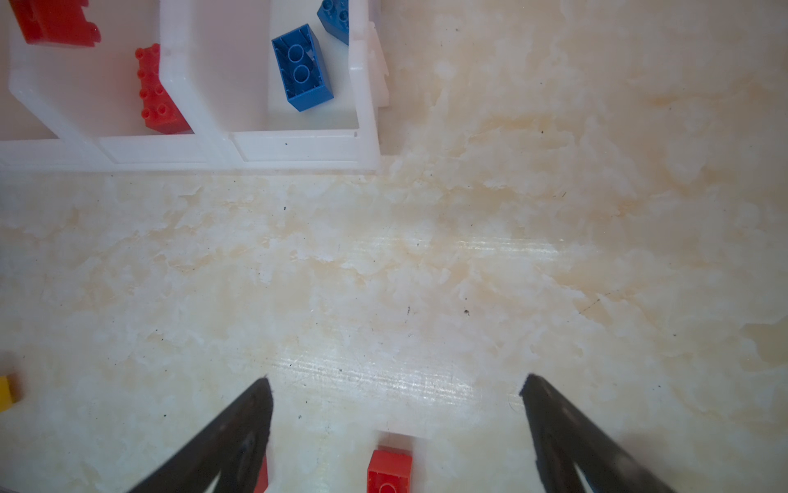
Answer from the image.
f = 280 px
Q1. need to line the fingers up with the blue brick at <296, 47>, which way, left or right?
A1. left

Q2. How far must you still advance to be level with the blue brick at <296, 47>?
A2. 18.9cm

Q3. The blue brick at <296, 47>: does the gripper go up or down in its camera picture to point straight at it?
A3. up

